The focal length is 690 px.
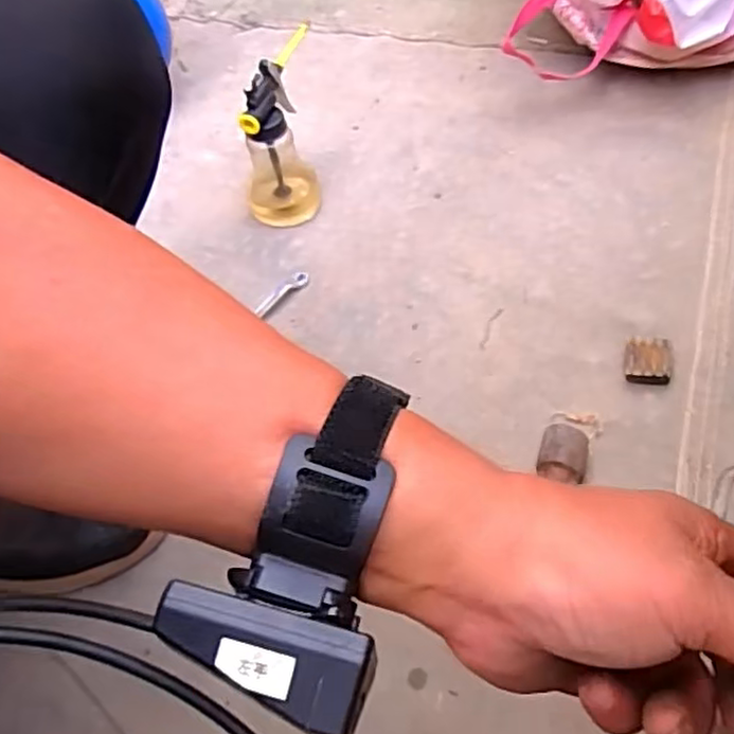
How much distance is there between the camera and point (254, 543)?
23.8 cm

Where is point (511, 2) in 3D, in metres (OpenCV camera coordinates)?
(0.197, -0.498, 0.906)

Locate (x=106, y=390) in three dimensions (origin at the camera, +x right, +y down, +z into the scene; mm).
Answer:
(-77, 6, 218)

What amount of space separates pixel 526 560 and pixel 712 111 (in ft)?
2.413

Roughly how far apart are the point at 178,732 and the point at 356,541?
1.217 feet

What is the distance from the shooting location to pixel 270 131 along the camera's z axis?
0.685 metres

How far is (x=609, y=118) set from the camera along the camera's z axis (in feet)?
2.571

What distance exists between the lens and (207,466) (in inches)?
8.83

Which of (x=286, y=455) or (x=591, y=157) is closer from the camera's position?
(x=286, y=455)

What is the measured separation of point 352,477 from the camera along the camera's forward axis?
0.724 ft

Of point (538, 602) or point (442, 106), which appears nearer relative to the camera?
point (538, 602)

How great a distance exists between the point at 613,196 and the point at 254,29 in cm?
59.7

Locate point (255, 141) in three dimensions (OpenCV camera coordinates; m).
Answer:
(-0.108, -0.227, 0.699)

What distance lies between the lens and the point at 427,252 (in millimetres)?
714

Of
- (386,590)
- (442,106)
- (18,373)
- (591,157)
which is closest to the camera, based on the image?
(18,373)

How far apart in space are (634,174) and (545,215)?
118 mm

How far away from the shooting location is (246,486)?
0.225 metres

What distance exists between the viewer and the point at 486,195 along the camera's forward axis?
74.6 centimetres

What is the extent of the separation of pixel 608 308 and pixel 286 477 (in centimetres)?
49.4

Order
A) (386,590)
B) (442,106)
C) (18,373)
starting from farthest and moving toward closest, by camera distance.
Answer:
(442,106), (386,590), (18,373)

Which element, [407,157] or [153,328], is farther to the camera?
[407,157]

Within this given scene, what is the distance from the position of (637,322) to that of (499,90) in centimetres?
39.6

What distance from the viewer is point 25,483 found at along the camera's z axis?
0.235m
